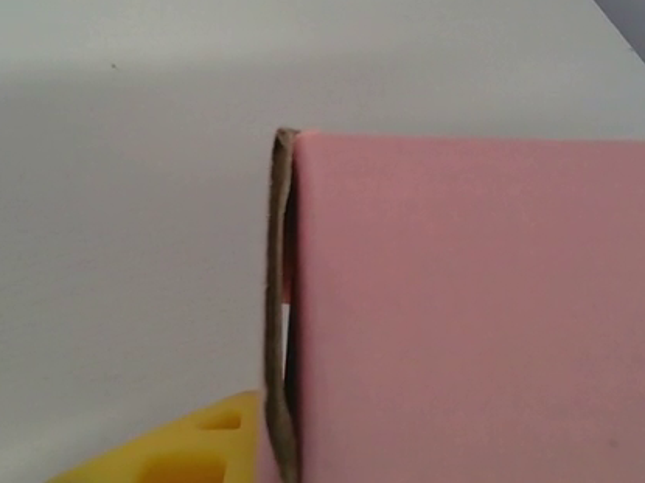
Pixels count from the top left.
Looking at the surface at (x=95, y=361) and the surface at (x=103, y=38), the one further back is the surface at (x=103, y=38).
Comparing the surface at (x=201, y=317) with the surface at (x=616, y=159), the nearer to the camera is the surface at (x=616, y=159).
The image puts the surface at (x=440, y=208) at a depth of 2.5in.
As far as I can tell, the surface at (x=338, y=351) is 2.2in from the camera.
